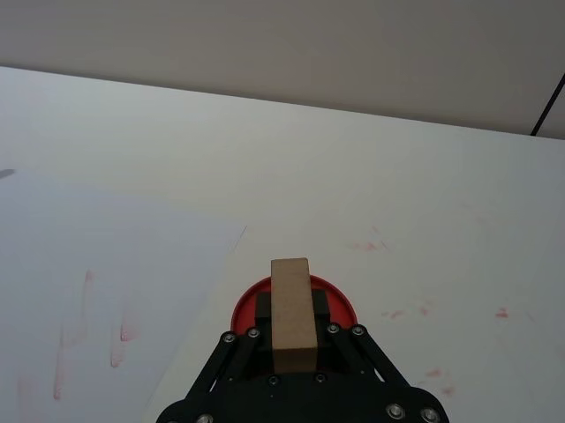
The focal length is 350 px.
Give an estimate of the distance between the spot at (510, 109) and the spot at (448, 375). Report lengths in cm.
27.1

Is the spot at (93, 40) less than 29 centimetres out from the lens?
no

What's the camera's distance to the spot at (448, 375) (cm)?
16.4

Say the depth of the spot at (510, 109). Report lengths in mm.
322

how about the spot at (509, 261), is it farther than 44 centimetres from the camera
no

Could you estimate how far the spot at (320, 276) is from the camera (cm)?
20.9

